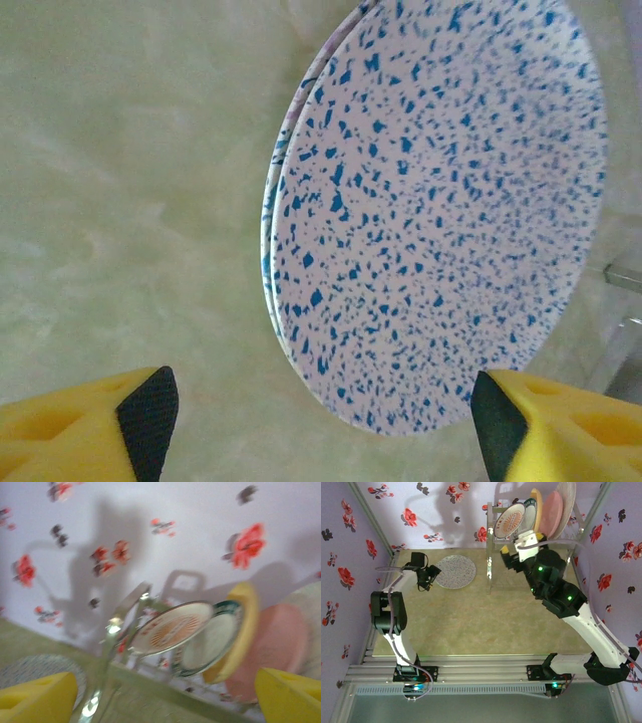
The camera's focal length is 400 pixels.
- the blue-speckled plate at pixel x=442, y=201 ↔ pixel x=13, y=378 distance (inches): 8
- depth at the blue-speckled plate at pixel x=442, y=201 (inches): 8
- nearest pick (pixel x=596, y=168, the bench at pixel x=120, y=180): bench at pixel x=120, y=180
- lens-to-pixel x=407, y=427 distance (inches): 9
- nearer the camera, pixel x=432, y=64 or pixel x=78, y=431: pixel x=78, y=431
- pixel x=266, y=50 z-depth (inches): 6
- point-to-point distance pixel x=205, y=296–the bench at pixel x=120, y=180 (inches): 2
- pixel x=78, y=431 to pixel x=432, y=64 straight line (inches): 7
